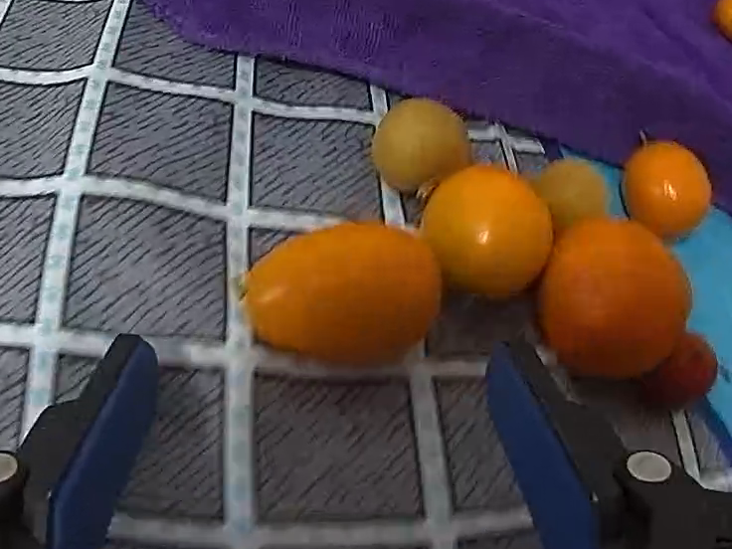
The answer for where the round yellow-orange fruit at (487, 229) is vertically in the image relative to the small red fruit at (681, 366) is up.
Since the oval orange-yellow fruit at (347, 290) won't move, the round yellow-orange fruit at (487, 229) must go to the left in the image to meet it.
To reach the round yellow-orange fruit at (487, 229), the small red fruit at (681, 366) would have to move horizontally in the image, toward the left.
